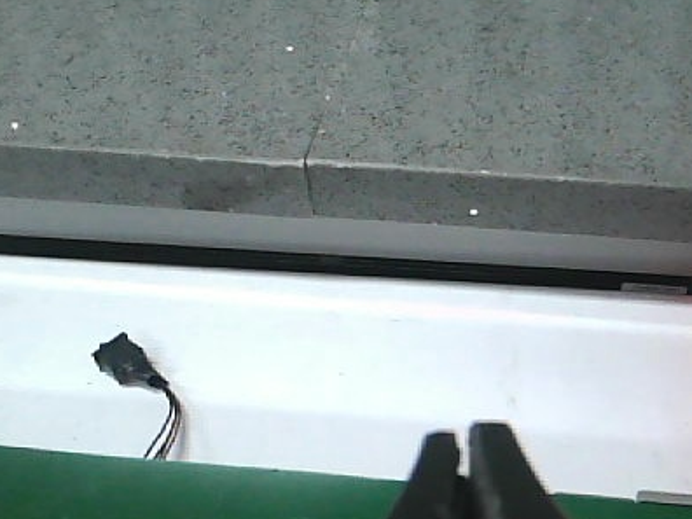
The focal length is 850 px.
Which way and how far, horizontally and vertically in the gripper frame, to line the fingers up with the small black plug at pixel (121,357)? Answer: Left 18.7 centimetres; down 14.4 centimetres.
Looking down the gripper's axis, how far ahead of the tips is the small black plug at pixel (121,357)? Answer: 32.7 centimetres.
